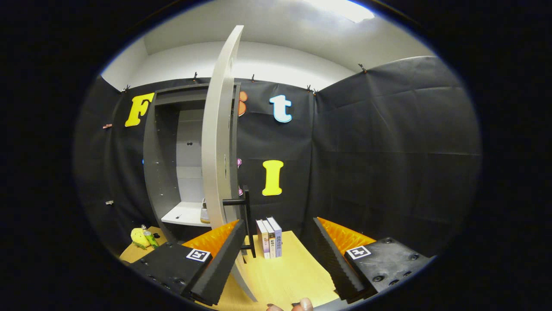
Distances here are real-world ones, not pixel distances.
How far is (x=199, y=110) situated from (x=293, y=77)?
876mm

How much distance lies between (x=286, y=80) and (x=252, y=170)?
90.1cm

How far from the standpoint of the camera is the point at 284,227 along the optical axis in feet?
3.529

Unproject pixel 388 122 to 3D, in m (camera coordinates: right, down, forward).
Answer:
(0.522, -0.213, 0.505)

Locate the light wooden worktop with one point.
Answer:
[284,272]

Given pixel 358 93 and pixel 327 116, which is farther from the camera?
pixel 327 116

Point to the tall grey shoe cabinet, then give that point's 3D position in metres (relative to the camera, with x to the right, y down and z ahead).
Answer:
(172, 164), at (-0.550, 0.019, 0.575)

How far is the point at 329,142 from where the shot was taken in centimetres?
92.4

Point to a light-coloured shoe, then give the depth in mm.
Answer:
[204,211], 464 mm

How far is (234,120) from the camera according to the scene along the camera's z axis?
1.558 ft

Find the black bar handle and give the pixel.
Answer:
(246, 216)

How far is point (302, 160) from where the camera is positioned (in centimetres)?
107.4

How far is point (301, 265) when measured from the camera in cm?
48.9

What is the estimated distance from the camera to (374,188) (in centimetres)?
58.7

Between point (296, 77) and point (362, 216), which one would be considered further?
point (296, 77)

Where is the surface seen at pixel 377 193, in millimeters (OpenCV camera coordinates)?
(492, 184, 566)

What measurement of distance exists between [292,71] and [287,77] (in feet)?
0.320

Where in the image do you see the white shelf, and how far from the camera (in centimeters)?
[183,215], 47.5 centimeters

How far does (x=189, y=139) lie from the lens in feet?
2.096

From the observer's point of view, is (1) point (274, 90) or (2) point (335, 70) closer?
(1) point (274, 90)

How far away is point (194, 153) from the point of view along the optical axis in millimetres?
655

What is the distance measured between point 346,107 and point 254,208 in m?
1.035
